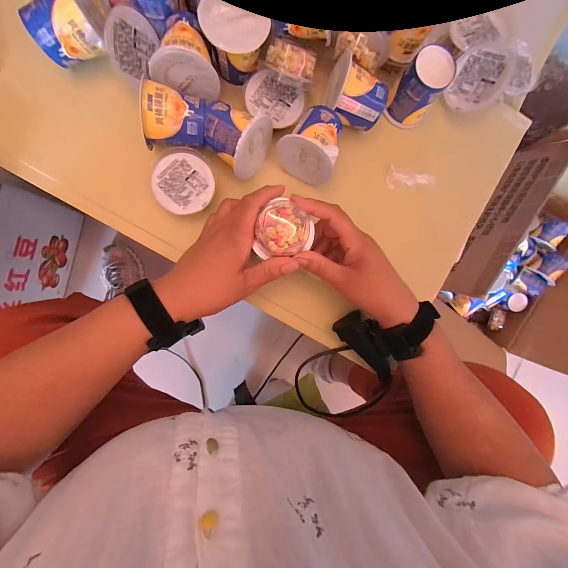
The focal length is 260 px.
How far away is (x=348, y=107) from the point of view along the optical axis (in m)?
0.288

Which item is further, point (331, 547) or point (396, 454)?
point (396, 454)

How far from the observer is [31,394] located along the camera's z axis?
192mm

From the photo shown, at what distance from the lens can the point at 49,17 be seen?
0.819 ft

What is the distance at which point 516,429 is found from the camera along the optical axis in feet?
0.809

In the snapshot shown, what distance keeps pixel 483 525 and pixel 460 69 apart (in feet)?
1.525

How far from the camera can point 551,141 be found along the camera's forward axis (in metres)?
0.556

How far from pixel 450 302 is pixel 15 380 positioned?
0.732 m

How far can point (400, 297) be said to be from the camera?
0.259 m

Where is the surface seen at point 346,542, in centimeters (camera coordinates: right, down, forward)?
(3.9, 16.1, 16.2)

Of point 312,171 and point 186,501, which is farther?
point 312,171

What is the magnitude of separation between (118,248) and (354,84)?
2.085 ft

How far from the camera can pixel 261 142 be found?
0.958 ft

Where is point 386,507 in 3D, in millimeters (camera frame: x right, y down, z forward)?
(73, 160, 186)

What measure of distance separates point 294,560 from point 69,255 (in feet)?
2.522

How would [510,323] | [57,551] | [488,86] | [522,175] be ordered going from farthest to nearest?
[510,323], [522,175], [488,86], [57,551]

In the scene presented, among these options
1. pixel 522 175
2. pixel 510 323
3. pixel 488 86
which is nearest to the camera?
pixel 488 86

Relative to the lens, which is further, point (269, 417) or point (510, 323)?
point (510, 323)

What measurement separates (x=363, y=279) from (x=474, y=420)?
16.5cm

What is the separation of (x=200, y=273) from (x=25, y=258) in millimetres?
521

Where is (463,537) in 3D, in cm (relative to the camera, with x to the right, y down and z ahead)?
(12.0, 17.0, 17.4)

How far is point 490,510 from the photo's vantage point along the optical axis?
189 mm

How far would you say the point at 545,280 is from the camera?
1.992ft
